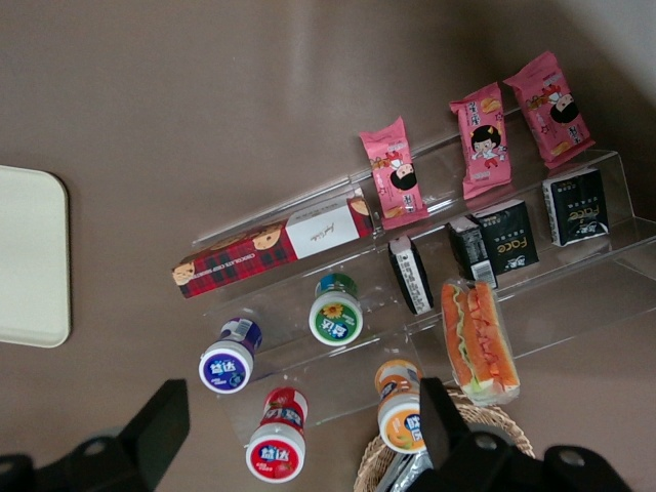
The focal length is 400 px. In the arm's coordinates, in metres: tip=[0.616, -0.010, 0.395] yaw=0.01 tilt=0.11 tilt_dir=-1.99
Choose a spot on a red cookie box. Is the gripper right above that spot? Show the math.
Red cookie box: at (338, 220)
Where the gripper would land: (336, 235)
Gap right in the picture ≈ 0.003 m
Gap up in the picture ≈ 0.016 m
Picture right, in the arm's axes = (cos(yaw), sin(yaw)) = (cos(0.01), sin(0.01)) = (1.000, 0.010)
Picture up, in the arm's axes = (-sin(yaw), cos(yaw)) = (-0.010, 1.000)
Move = gap right * picture right + gap up * picture up = 0.003 * (1.000, 0.010) + 0.016 * (-0.010, 1.000) = (0.003, 0.016) m
New position = tip + move = (0.616, -0.010) + (0.003, 0.016) = (0.619, 0.006) m
Distance to move = sqrt(0.003^2 + 0.016^2) = 0.016 m
Lined up (within 0.02 m)? 0.016 < 0.02, so yes
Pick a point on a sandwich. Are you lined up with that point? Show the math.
Sandwich: at (477, 345)
Where the gripper would land: (336, 235)
Gap right in the picture ≈ 0.125 m
Gap up in the picture ≈ -0.078 m
Picture right, in the arm's axes = (cos(yaw), sin(yaw)) = (cos(0.01), sin(0.01)) = (1.000, 0.010)
Picture up, in the arm's axes = (-sin(yaw), cos(yaw)) = (-0.010, 1.000)
Move = gap right * picture right + gap up * picture up = 0.125 * (1.000, 0.010) + (-0.078) * (-0.010, 1.000) = (0.126, -0.077) m
New position = tip + move = (0.616, -0.010) + (0.126, -0.077) = (0.742, -0.087) m
Distance to move = sqrt(0.126^2 + (-0.077)^2) = 0.148 m
Lined up (within 0.02 m)? 0.148 >= 0.02, so no
